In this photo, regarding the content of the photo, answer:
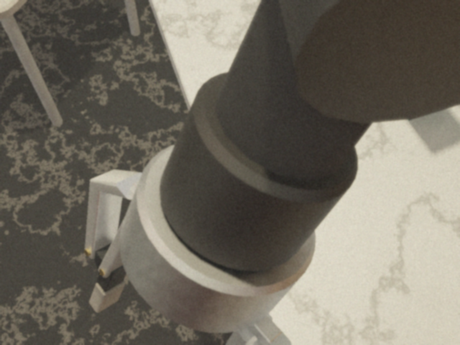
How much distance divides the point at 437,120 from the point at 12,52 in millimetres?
1339

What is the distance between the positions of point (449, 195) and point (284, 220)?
1.748 feet

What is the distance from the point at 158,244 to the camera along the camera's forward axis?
0.670 feet

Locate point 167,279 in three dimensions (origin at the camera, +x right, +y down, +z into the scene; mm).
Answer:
(-24, 41, 208)

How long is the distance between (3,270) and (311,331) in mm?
994

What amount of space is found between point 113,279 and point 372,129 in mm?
467

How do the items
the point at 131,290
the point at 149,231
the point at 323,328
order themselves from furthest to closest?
1. the point at 131,290
2. the point at 323,328
3. the point at 149,231

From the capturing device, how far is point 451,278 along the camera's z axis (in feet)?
1.999

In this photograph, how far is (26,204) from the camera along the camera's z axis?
4.640 feet

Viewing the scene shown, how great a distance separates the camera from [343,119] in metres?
0.156

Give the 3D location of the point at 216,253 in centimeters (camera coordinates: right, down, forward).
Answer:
(-0.5, 3.0, 19.9)

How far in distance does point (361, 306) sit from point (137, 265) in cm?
42.9

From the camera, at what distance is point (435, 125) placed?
27.52 inches

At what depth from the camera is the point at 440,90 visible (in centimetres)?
14.8

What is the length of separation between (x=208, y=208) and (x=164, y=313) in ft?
0.195

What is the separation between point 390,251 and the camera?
0.622 m

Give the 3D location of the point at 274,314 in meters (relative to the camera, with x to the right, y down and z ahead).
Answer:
(0.048, 0.153, 0.586)

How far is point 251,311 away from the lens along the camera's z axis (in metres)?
0.218

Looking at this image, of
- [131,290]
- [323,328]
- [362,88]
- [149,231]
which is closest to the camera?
[362,88]

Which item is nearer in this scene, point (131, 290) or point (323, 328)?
point (323, 328)

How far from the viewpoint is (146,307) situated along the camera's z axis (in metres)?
1.304

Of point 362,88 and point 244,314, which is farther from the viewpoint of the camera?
point 244,314

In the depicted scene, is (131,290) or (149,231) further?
(131,290)
